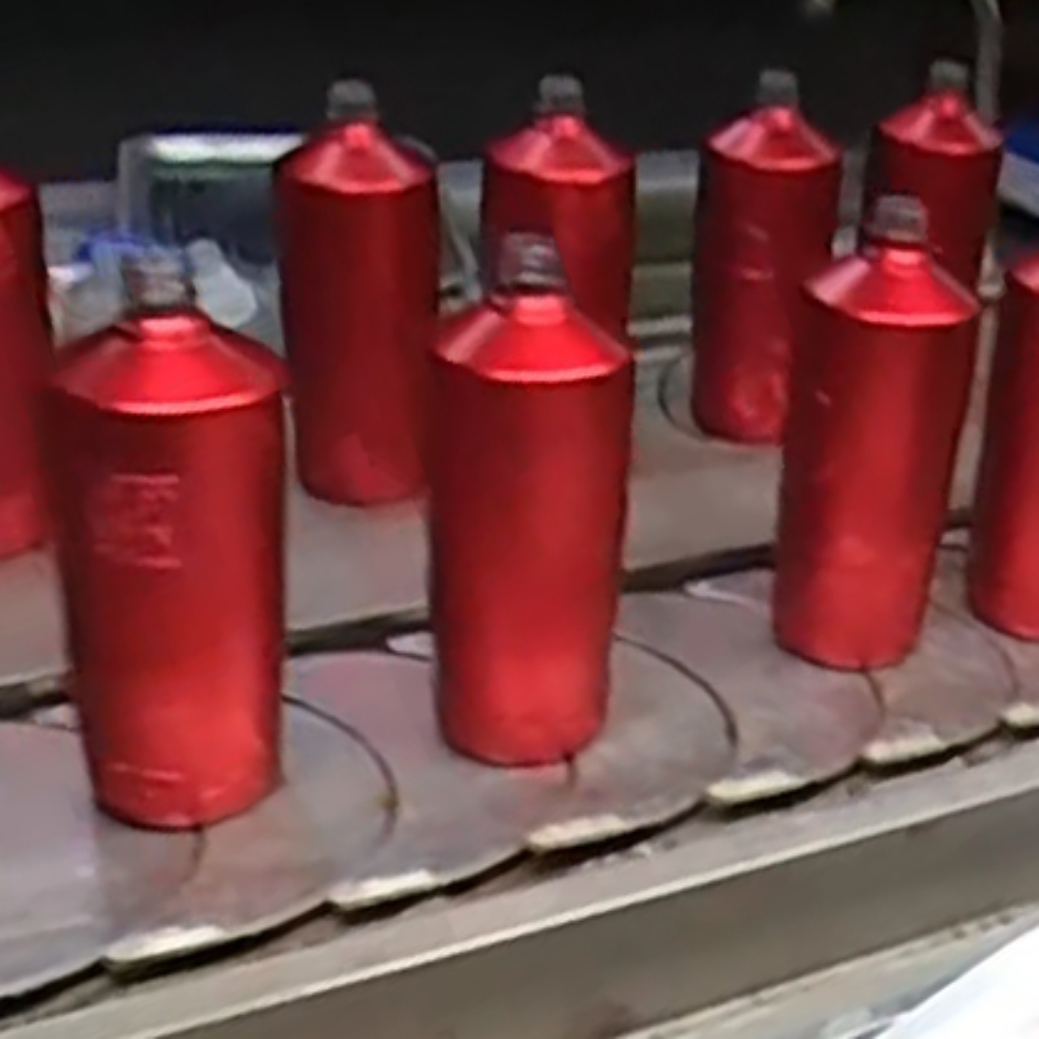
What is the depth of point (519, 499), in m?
0.656
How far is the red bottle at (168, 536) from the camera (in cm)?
62.3
